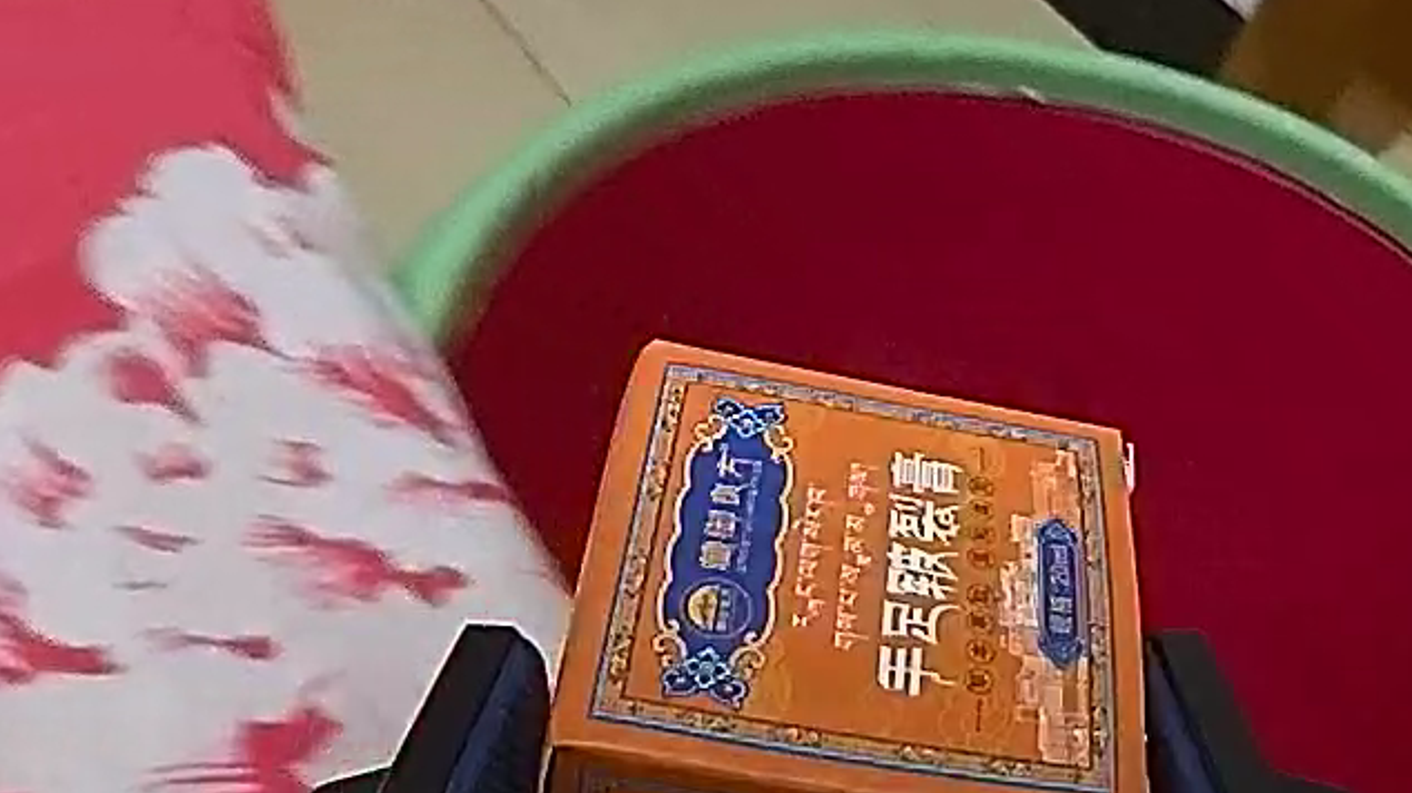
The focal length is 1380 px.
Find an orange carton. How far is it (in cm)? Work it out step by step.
Pixel: (847, 736)
Endpoints: (568, 637), (1143, 736)
Size in pixels = sqrt((1143 - 568)^2 + (736 - 637)^2) = 583 px
Actual size: about 4.6 cm
Depth = focal length * actual size / size in pixels = 1380 * 4.6 / 583 = 10.9 cm
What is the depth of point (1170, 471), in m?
0.38
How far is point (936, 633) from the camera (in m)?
0.11
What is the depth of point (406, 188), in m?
0.97
